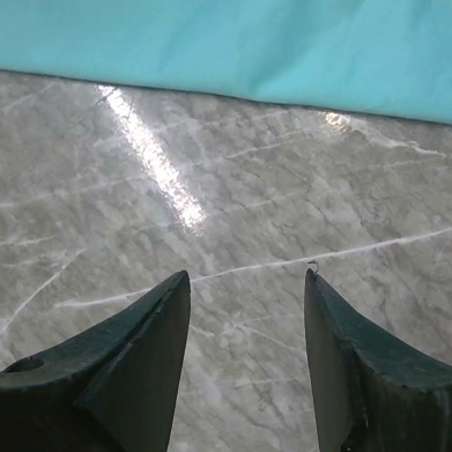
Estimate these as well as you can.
Input: How far forward is the shirt located at (287, 22), measured from the fingertips along where the gripper points?
(a) 3.5 in (b) 7.5 in (c) 5.1 in (d) 2.4 in
Output: b
Input: Tell me the sideways distance I'd have to cover to line up with the shirt located at (287, 22).
Output: 0.8 in to the right
